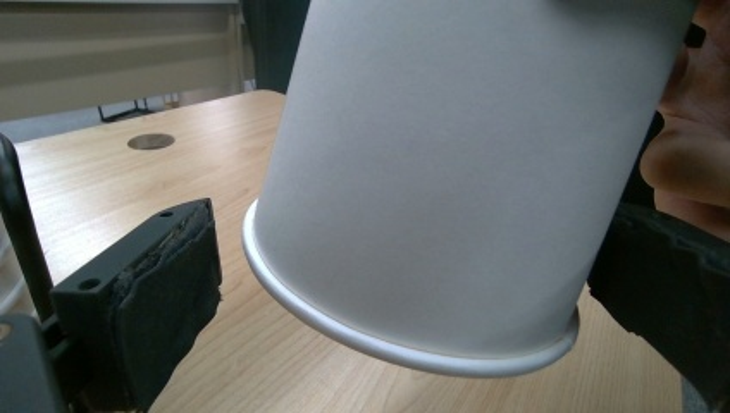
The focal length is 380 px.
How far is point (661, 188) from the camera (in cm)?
11.5
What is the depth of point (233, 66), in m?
1.72
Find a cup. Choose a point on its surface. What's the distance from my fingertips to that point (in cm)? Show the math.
Where the fingertips would meet: at (398, 213), depth ≈ 11.2 cm
Cup: at (446, 172), depth ≈ 6.1 cm
Forward = object depth - fingertip depth = 6.1 - 11.2 = -5.1 cm
Right of the fingertips ≈ 0.3 cm
Down from the fingertips ≈ -0.7 cm
Straight-line distance = √(forward² + right² + down²) = √((-5.1)² + 0.3² + (-0.7)²) = 5.2 cm
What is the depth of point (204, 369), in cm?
19.9
